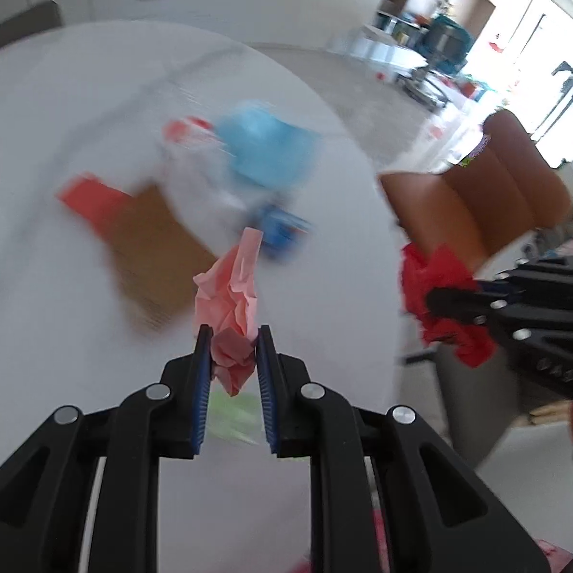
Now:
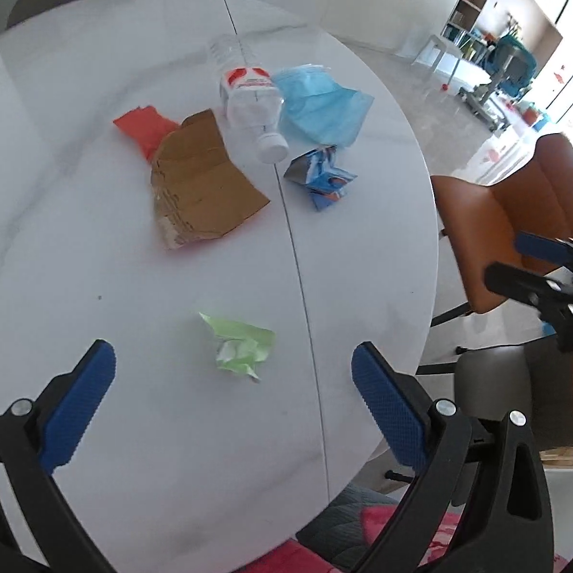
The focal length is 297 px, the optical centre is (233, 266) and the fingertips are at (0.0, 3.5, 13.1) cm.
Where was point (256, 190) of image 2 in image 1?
[213, 255]
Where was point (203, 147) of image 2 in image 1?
[154, 219]
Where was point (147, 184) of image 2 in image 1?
[105, 263]
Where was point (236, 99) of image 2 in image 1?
[180, 159]
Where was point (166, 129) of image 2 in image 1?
[114, 201]
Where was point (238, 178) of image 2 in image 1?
[194, 245]
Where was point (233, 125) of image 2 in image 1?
[180, 186]
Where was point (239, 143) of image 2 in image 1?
[190, 206]
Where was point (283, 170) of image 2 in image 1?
[237, 226]
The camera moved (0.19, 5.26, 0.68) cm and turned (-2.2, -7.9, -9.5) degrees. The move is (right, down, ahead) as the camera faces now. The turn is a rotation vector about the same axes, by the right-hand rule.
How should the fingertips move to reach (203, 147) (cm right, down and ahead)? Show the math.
Match in image 1: (154, 219)
Lens distortion: too large to triangulate
Estimated depth ≈ 28.3 cm
Right of the camera ≈ -3.1 cm
Down from the camera ≈ -12.1 cm
From the fingertips = (right, down, depth) − fingertips = (-3.1, -12.1, 28.3) − (0.0, 3.5, 13.1) = (-3.1, -15.6, 15.2) cm
If I closed now, would that point be between the fingertips? no
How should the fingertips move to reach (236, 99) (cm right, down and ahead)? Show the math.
Match in image 1: (180, 159)
Lens distortion: too large to triangulate
Estimated depth ≈ 27.3 cm
Right of the camera ≈ 0.3 cm
Down from the camera ≈ -17.4 cm
From the fingertips = (right, down, depth) − fingertips = (0.3, -17.4, 27.3) − (0.0, 3.5, 13.1) = (0.3, -20.9, 14.2) cm
If I closed now, would that point be between the fingertips? no
